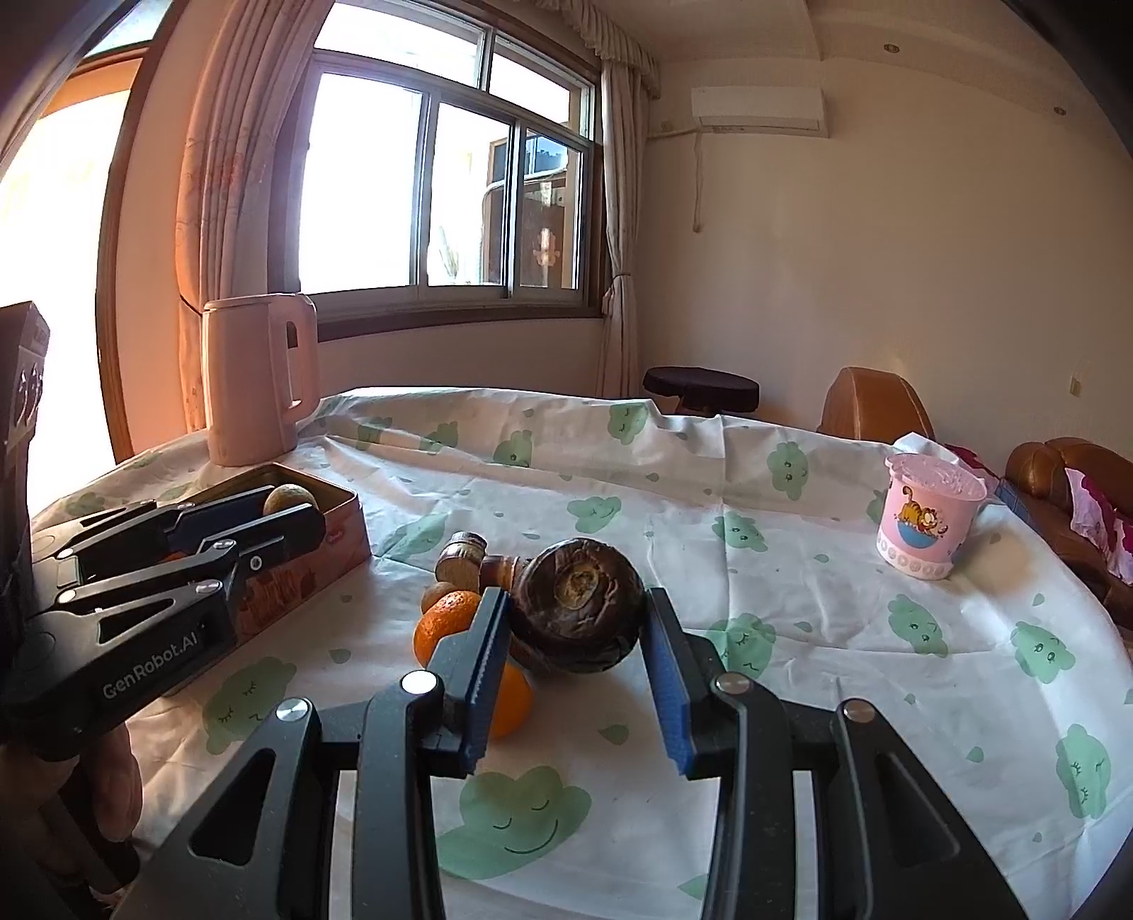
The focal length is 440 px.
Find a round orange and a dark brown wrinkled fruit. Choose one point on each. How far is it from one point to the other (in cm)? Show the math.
Round orange: at (454, 611), depth: about 19.2 cm
Dark brown wrinkled fruit: at (580, 608), depth: about 10.7 cm
Difference in the image plane: about 6.3 cm
Depth difference = 19.2 - 10.7 = 8.5 cm
Distance = sqrt(difference in the image plane^2 + depth difference^2) = sqrt(6.3^2 + 8.5^2) = 10.6 cm
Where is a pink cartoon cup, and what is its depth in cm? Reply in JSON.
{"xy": [934, 499], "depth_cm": 25.3}
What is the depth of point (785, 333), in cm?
209.6
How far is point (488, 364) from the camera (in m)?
1.763
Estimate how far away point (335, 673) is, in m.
0.190
